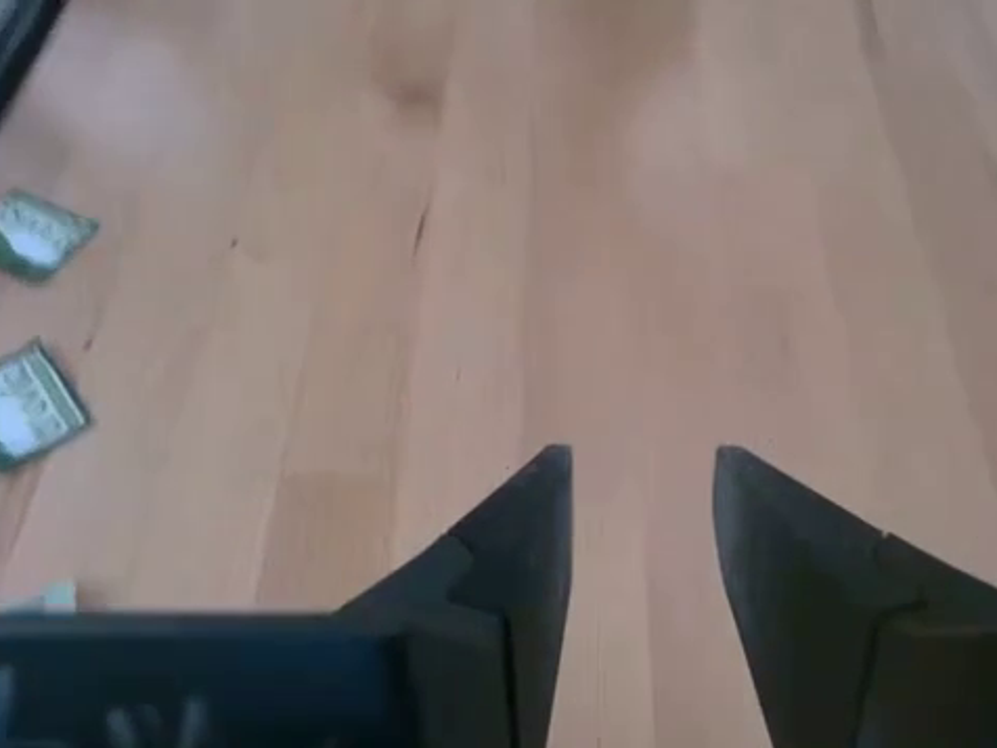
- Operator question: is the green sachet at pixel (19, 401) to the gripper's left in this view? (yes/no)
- yes
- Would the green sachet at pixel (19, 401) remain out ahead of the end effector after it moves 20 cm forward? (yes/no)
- no
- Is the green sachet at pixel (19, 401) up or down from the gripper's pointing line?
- down
